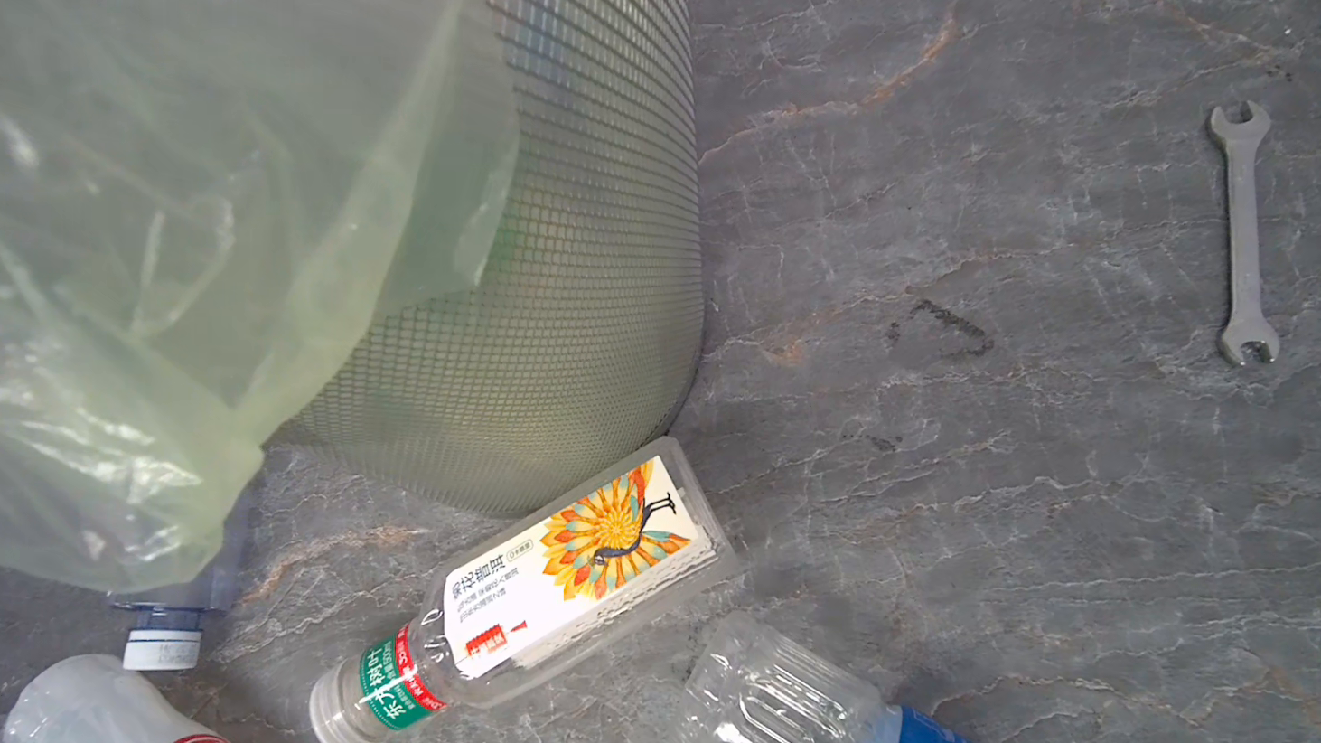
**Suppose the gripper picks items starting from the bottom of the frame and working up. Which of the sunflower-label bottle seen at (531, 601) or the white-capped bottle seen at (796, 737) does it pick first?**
the white-capped bottle

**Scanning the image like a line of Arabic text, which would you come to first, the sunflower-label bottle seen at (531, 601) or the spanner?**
the spanner

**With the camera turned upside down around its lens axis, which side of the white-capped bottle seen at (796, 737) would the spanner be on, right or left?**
left

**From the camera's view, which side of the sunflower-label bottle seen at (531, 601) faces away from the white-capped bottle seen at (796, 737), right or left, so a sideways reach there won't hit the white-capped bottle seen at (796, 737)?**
left

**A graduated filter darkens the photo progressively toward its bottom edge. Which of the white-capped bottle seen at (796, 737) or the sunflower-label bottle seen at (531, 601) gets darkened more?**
the white-capped bottle

